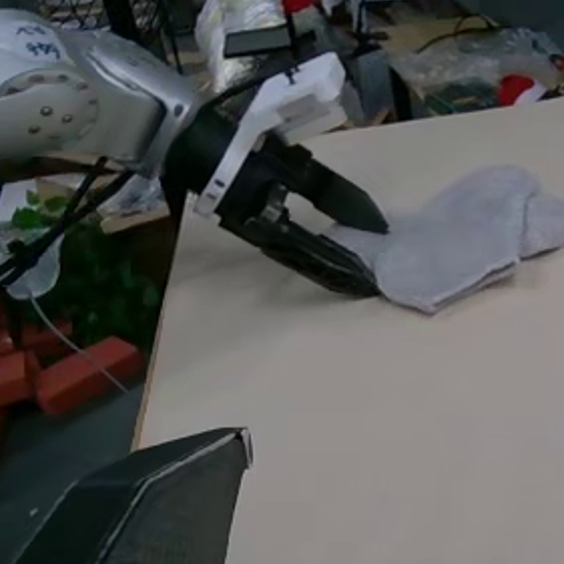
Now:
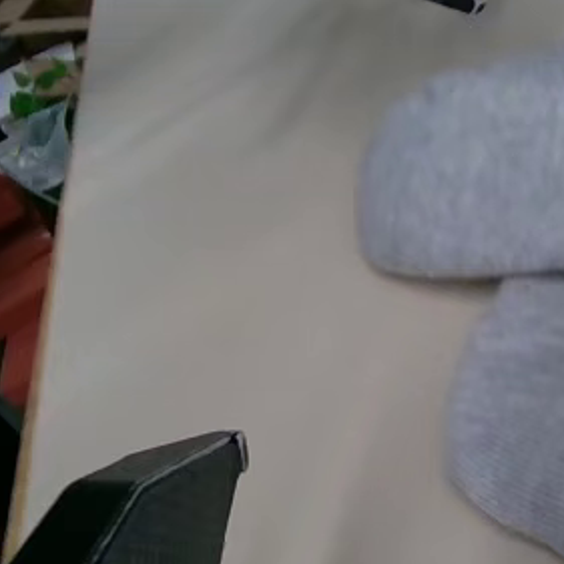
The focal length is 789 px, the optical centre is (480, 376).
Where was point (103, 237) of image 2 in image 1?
[172, 421]
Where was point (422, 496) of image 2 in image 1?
out of view
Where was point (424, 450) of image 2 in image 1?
out of view
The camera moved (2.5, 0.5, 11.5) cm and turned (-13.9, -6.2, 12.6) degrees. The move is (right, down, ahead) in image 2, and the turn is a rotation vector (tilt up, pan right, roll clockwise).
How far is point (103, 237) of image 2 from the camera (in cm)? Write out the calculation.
Match in image 1: (172, 421)
Lens distortion: small
Without the rotation = (172, 421) rotated by (13.9, 6.2, -12.6) degrees = (261, 287)
Disparity in x = 261 - 103 = 158 px
Pixels from centre = 261 - 480 = -219 px
Depth = (focal length * move right - pixels from centre * move ahead) / disparity = (789 * 2.5 - (-219) * 11.5) / 158 = (1972.5 - (-2518.5)) / 158 = 4491 / 158 = 28.4 cm
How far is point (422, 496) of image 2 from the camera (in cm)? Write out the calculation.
Match in image 1: out of view, so can't triangulate
Depth: about 16.0 cm
